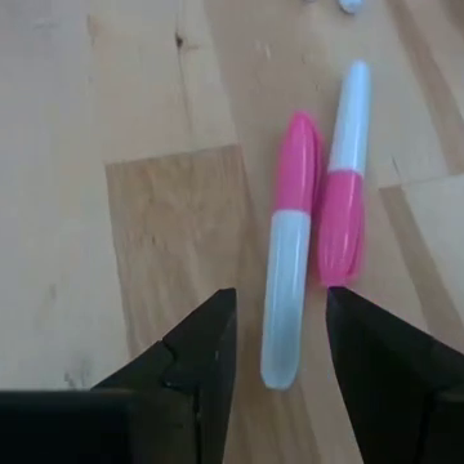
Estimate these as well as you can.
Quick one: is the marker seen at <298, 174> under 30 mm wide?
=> Yes.
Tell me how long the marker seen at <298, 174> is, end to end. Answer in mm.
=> 89
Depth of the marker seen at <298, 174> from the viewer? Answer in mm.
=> 133
